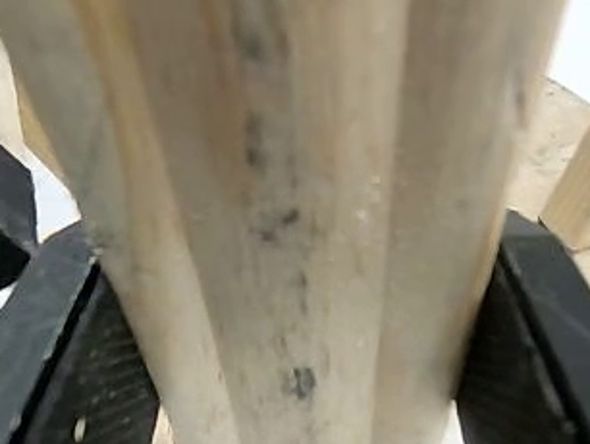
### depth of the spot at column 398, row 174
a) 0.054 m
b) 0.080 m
a) 0.054 m

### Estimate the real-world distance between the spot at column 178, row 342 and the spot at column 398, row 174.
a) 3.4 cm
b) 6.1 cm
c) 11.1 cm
a) 3.4 cm

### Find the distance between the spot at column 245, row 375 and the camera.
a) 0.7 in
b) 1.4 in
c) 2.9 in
c) 2.9 in

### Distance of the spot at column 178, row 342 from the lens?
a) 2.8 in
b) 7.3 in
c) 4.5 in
a) 2.8 in

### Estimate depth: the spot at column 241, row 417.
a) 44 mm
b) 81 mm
b) 81 mm

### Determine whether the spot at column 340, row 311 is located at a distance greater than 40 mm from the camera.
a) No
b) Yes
b) Yes

